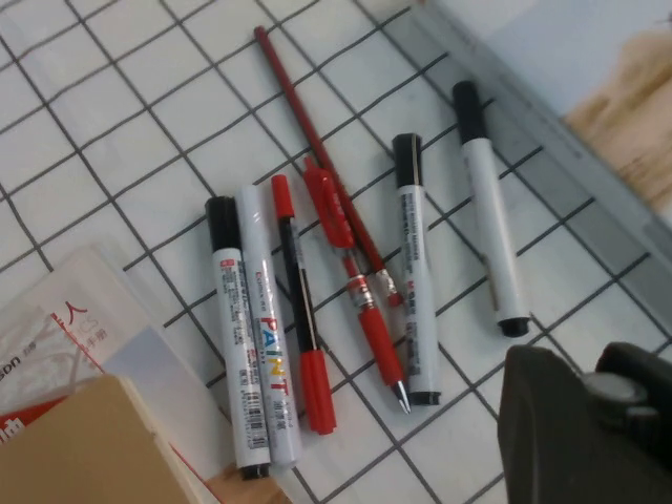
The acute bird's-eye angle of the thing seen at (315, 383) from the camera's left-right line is 79°.
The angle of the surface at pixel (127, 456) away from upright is 89°.
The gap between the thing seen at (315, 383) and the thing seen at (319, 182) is 0.009 meters.
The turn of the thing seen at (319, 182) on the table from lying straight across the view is 70°.
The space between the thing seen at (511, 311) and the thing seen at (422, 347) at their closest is 0.022 meters.
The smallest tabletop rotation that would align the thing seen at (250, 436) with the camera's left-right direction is 79°.
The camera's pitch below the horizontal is 71°.
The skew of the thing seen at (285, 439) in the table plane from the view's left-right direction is 80°.
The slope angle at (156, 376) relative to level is 4°.
